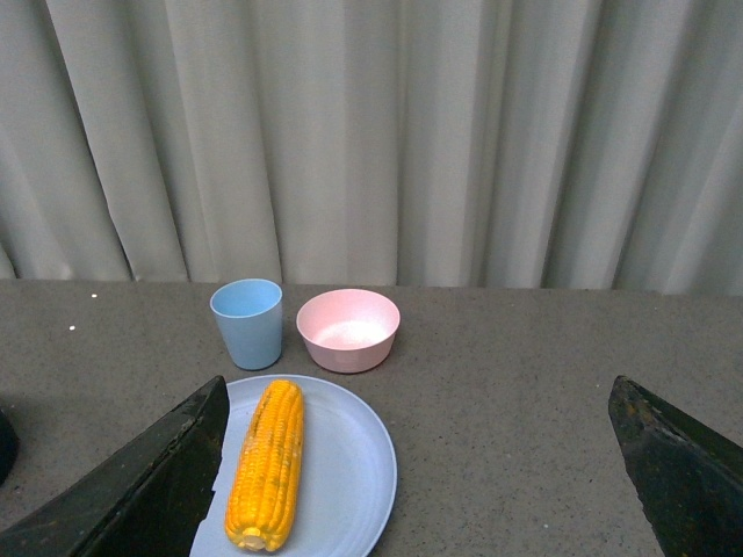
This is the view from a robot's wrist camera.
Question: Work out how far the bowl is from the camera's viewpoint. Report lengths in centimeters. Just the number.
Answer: 58.6

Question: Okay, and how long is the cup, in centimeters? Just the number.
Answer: 10.3

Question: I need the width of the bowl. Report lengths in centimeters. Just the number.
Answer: 11.3

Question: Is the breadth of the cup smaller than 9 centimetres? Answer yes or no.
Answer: Yes

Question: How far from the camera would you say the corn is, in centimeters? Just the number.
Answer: 32.5

